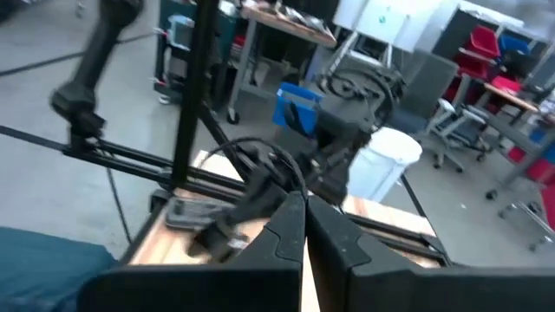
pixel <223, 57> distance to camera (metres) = 2.337
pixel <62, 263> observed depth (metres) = 0.557
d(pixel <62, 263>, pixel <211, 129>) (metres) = 0.399
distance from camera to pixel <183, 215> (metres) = 0.592
